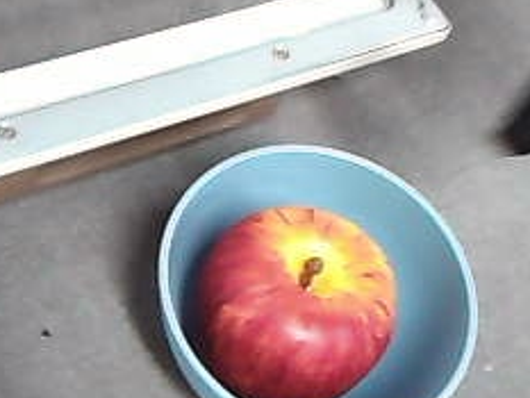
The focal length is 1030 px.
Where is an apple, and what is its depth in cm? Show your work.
Location: (296, 283)
Edge pixels: (199, 309), (394, 309)
Span in pixels = 394 - 199 = 195 px
True span ≈ 6.9 cm
Distance = focal length · true span / span in pixels = 1030 · 6.9 / 195 = 36.4 cm
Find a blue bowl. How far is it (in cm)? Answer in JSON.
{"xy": [419, 374], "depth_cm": 38.1}
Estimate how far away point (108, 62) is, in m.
0.404
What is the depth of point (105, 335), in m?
0.401
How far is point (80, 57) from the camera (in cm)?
40.2
